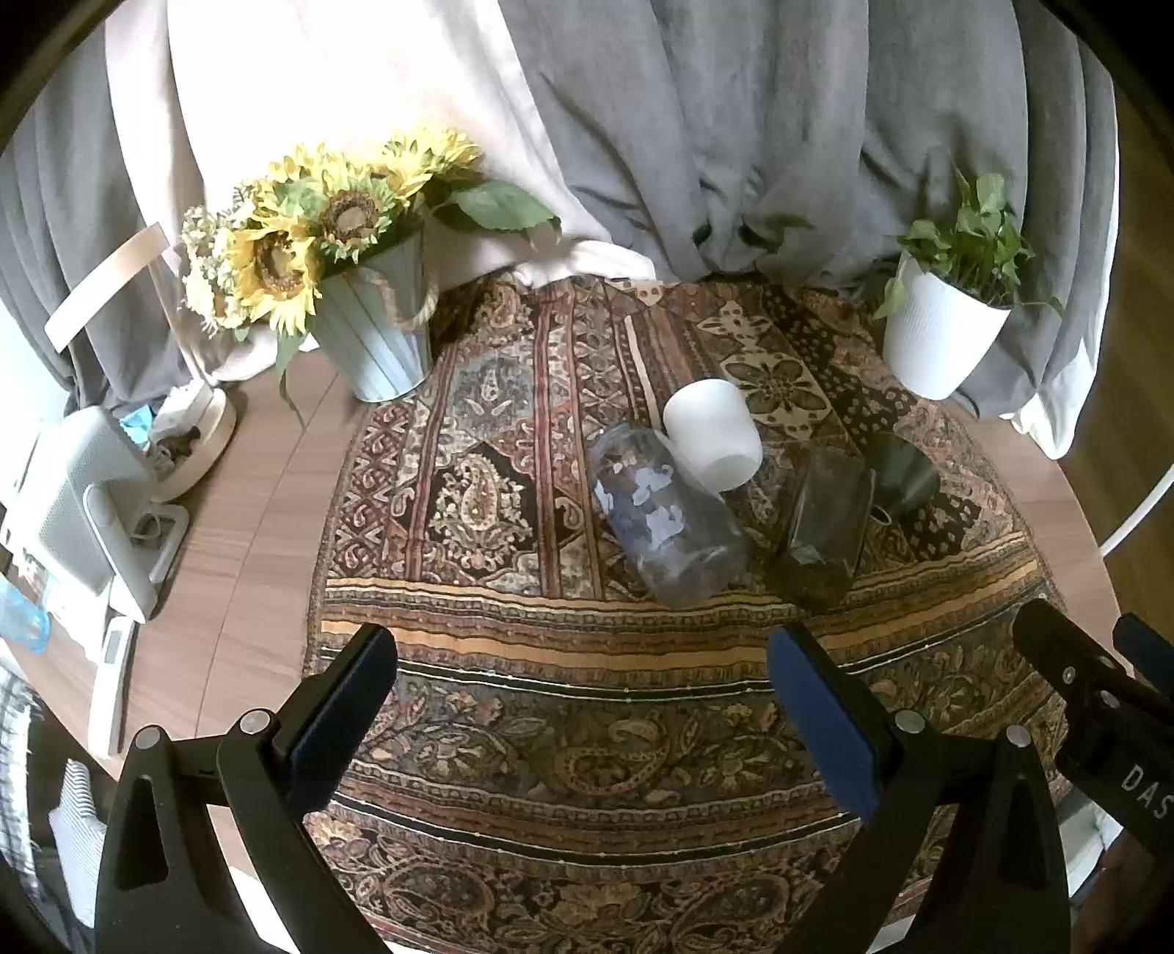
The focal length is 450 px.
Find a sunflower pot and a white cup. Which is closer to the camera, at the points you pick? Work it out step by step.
Sunflower pot: pixel (375, 331), depth ≈ 36.3 cm
White cup: pixel (714, 434), depth ≈ 30.6 cm
Compare the depths: 30.6 < 36.3
Answer: white cup
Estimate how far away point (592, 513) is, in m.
0.34
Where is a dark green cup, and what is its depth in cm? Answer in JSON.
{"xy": [903, 470], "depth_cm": 28.5}
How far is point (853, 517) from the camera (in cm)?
25.6
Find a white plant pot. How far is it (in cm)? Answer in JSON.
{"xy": [943, 338], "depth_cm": 33.5}
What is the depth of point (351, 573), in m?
0.32
